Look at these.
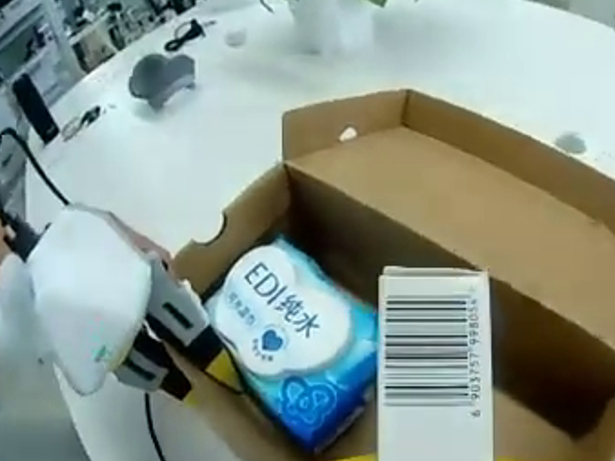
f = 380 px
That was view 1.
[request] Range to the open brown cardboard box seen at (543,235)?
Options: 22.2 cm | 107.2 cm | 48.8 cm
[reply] 22.2 cm
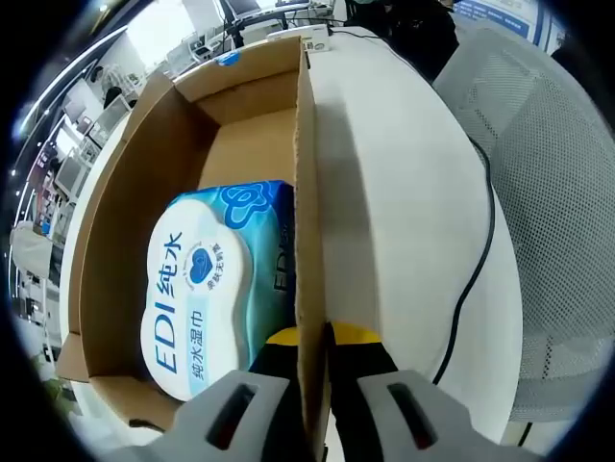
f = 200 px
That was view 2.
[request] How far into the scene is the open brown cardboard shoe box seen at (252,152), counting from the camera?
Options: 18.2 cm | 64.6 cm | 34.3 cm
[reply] 18.2 cm
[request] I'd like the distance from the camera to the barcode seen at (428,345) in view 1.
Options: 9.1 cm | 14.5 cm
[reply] 9.1 cm
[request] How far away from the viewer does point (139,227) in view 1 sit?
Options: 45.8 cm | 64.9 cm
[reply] 45.8 cm
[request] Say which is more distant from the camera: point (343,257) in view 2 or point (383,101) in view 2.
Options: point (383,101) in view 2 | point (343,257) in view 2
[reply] point (383,101) in view 2
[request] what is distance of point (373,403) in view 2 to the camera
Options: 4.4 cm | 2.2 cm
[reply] 4.4 cm
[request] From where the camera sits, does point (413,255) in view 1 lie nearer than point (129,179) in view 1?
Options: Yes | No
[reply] Yes
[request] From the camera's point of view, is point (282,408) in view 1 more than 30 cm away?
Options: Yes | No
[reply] No
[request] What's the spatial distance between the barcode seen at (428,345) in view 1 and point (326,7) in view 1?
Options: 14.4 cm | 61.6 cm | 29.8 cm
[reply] 61.6 cm
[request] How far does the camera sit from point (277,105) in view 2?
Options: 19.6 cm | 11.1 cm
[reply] 19.6 cm
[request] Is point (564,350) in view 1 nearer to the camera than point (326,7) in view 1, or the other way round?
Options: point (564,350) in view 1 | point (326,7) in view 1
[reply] point (564,350) in view 1
